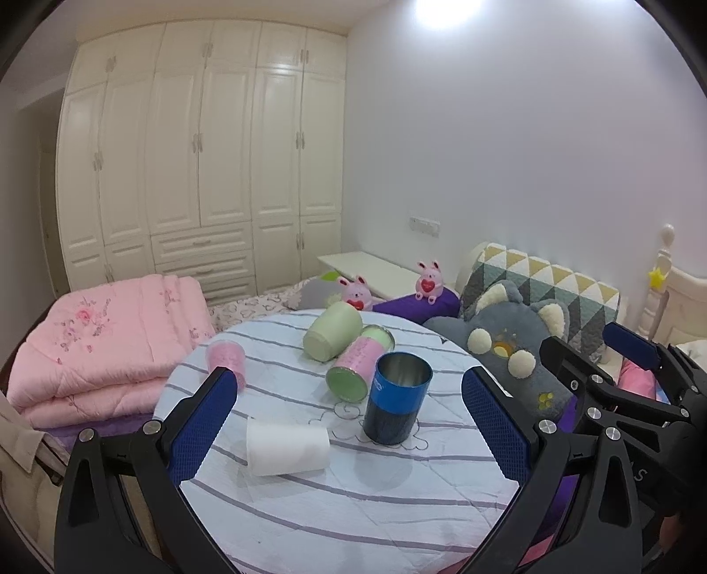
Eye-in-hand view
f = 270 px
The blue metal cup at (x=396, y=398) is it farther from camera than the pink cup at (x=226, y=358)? no
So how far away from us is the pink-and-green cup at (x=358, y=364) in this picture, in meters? around 0.370 m
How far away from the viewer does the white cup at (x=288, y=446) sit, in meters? around 0.240 m
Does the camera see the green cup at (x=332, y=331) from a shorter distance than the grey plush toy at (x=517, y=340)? yes
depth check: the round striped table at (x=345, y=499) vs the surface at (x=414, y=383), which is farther the surface at (x=414, y=383)
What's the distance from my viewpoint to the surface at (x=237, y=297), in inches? around 80.3 in
